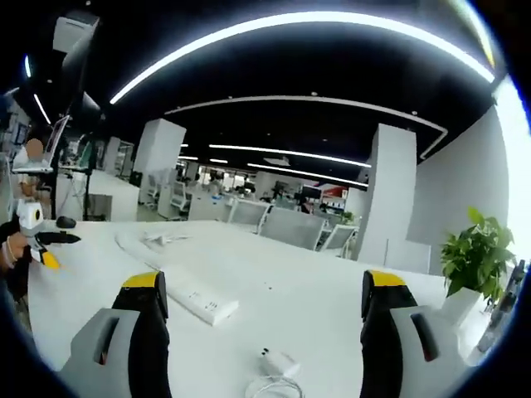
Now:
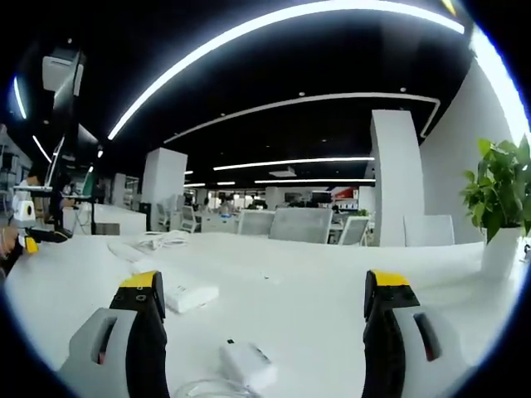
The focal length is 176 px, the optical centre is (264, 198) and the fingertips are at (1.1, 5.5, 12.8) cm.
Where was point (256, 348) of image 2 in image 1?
[286, 355]
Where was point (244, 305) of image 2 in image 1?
[259, 316]
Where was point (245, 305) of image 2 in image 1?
[260, 316]
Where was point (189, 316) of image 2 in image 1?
[221, 326]
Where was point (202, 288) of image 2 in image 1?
[229, 304]
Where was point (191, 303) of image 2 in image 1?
[221, 317]
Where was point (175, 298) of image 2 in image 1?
[210, 314]
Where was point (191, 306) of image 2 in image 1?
[220, 318]
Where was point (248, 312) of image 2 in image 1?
[264, 322]
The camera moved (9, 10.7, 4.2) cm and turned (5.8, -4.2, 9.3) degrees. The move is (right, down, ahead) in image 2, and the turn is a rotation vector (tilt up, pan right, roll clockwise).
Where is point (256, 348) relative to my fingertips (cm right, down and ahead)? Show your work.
Same point in image 1: (286, 355)
Lens distortion: too large to triangulate
Depth by eye: about 11.7 cm
Right of the camera: about -0.7 cm
Down from the camera: about 13.8 cm
From the fingertips = (right, down, depth) - fingertips = (-0.7, 13.8, 11.7) - (1.1, 5.5, 12.8) = (-1.8, 8.3, -1.1) cm
Between the fingers? no
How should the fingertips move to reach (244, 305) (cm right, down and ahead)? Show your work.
Same point in image 1: (259, 316)
Lens distortion: too large to triangulate
Depth by eye: about 25.5 cm
Right of the camera: about -3.4 cm
Down from the camera: about 18.1 cm
From the fingertips = (right, down, depth) - fingertips = (-3.4, 18.1, 25.5) - (1.1, 5.5, 12.8) = (-4.5, 12.6, 12.7) cm
Between the fingers? no
